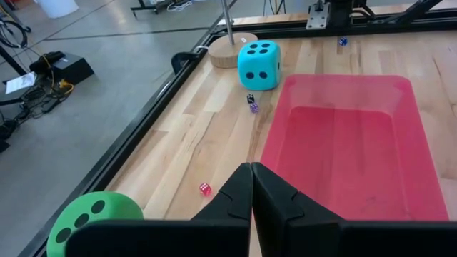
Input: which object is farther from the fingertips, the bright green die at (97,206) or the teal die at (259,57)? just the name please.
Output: The teal die
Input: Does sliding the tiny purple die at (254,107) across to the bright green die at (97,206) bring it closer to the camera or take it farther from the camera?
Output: Closer
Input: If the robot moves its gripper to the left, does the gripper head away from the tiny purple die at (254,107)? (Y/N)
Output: Y
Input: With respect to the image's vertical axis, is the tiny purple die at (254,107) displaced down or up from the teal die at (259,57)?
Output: Down
